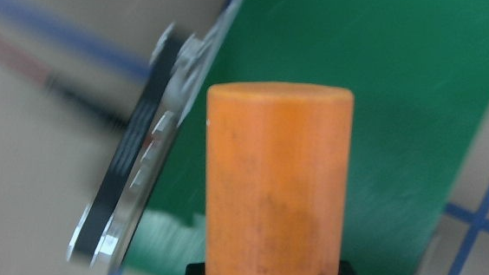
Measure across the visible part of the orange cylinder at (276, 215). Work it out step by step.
Physical span ~ 4.5 cm
Edge pixels: (205, 213), (343, 217)
Span in pixels = sqrt((343 - 205)**2 + (217 - 213)**2) = 138 px
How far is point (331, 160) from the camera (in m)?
0.120
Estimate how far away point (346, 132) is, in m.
0.123
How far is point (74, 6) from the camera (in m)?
0.263
